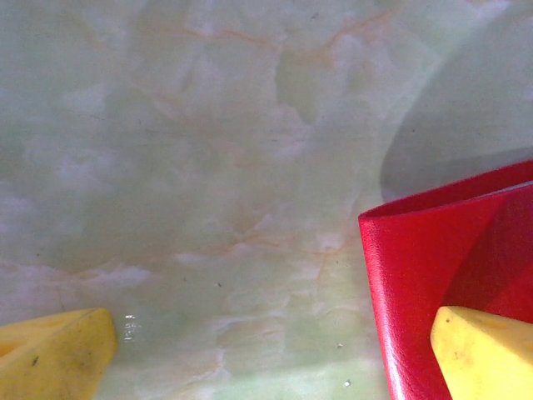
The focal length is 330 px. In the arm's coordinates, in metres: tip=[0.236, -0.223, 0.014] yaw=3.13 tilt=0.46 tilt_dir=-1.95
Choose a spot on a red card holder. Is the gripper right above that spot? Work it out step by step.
Red card holder: at (450, 245)
Spot straight below the gripper: (268, 297)
Offset right in the image ≈ 0.048 m
Offset up in the image ≈ 0.019 m
Image right, in the arm's axes = (cos(yaw), sin(yaw)) = (cos(3.13), sin(3.13)) = (-1.000, 0.012)
Image up, in the arm's axes = (-sin(yaw), cos(yaw)) = (-0.012, -1.000)
Move = offset right × image right + offset up × image up = 0.048 × (-1.000, 0.012) + 0.019 × (-0.012, -1.000) = (-0.048, -0.018) m
Target = tip + move = (0.236, -0.223) + (-0.048, -0.018) = (0.188, -0.241) m
Length of the move = √((-0.048)² + (-0.018)²) = 0.051 m
Lined up (within 0.02 m)? 0.051 ≥ 0.02, so no
